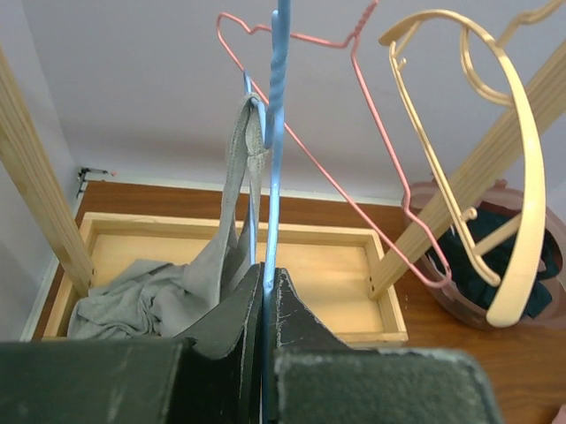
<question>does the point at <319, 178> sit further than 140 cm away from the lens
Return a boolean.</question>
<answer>false</answer>
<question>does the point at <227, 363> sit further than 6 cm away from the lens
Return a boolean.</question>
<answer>false</answer>
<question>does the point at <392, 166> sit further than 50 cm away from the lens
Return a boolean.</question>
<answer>true</answer>
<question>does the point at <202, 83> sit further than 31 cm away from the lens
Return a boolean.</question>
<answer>true</answer>
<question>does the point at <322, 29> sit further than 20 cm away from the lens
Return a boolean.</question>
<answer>true</answer>
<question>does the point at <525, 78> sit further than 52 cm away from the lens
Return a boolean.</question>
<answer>true</answer>
